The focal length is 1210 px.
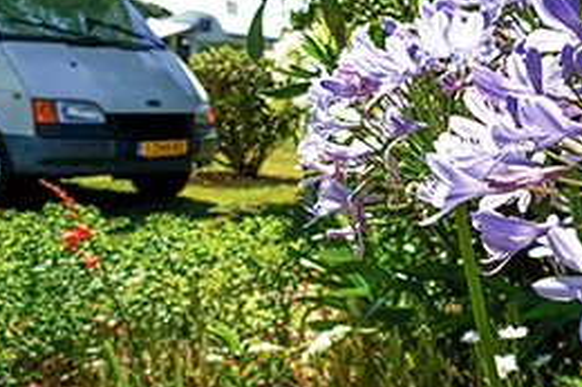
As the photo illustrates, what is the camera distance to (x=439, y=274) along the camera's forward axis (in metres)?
3.09

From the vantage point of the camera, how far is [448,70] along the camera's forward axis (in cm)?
136

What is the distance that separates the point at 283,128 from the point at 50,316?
1005 cm

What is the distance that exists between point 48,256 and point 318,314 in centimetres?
138

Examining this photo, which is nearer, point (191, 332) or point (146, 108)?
point (191, 332)

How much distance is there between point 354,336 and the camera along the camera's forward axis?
3772mm

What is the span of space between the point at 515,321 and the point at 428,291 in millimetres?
261

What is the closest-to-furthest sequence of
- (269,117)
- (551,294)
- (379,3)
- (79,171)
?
(551,294) < (379,3) < (79,171) < (269,117)

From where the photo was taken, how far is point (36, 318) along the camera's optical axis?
147 inches

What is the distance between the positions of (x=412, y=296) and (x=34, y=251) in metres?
1.32

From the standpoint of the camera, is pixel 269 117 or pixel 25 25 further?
pixel 269 117

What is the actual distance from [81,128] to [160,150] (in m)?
0.80

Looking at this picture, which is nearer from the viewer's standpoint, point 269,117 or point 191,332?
point 191,332

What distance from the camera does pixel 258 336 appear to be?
399cm

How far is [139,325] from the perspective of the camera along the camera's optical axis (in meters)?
3.83

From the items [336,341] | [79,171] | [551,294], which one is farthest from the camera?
[79,171]

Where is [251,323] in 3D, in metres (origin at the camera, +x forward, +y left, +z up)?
(3.98, 0.13, -0.42)

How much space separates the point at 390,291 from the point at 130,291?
100cm

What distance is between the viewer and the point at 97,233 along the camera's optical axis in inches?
161

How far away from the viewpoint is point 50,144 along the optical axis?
10082mm

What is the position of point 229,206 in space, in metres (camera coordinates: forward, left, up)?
(11.13, 0.56, -0.12)

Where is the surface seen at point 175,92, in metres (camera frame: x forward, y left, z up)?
(10.92, 1.04, 0.91)

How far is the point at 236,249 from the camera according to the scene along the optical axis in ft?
13.9
